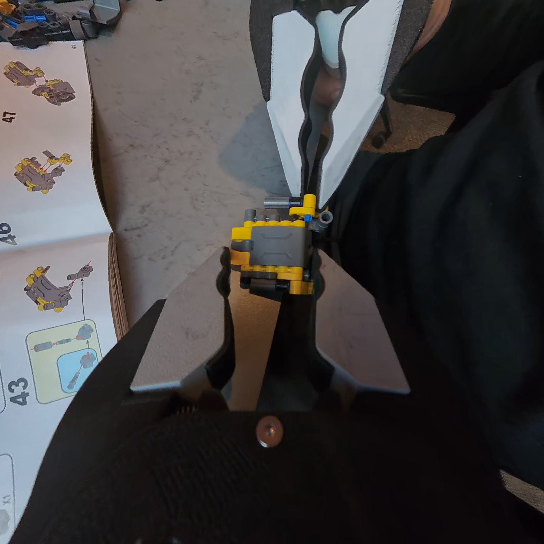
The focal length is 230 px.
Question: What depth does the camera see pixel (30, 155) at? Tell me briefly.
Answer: Somewhere near 0.140 m.

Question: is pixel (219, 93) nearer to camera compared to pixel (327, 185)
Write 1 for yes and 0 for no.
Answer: 0

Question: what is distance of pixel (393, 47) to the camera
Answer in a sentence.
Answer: It's about 0.111 m away.

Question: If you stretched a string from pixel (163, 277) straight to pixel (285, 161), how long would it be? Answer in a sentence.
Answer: It's about 0.105 m.

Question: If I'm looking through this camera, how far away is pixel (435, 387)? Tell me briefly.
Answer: 0.062 m, roughly.

